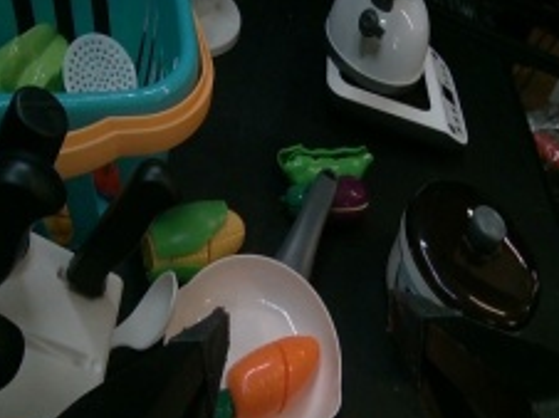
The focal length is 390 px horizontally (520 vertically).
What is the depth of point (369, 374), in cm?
31.3
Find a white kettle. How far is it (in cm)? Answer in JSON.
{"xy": [377, 25], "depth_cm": 39.3}
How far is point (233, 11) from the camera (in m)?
0.496
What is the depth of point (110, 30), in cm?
36.7
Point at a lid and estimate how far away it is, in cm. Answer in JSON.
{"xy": [471, 258], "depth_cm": 29.3}
